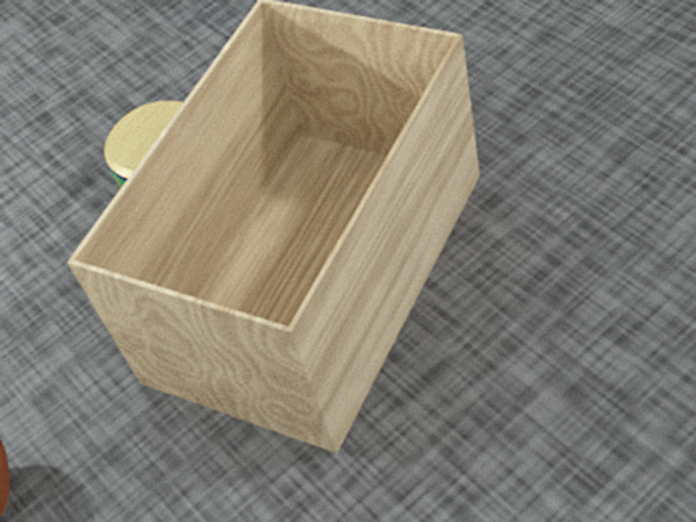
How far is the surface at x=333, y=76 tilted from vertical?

0 deg

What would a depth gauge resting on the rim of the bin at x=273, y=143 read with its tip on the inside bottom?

13.7 cm

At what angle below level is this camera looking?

51 deg

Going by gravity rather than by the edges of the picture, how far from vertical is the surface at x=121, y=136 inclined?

90 deg

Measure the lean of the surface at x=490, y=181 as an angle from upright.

90 deg

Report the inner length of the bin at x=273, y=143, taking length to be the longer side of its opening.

24.3 cm

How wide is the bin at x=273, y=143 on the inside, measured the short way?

15.0 cm

